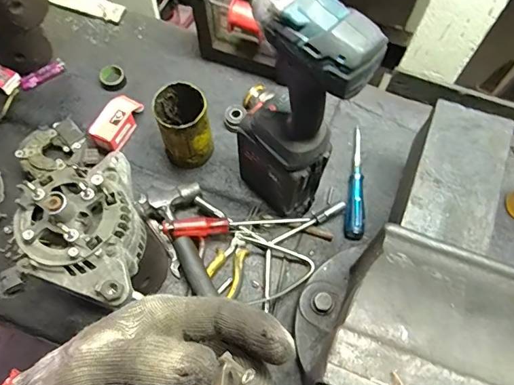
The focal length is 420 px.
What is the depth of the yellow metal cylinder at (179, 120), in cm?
62.3
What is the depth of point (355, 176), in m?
0.637
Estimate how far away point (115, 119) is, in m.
0.645
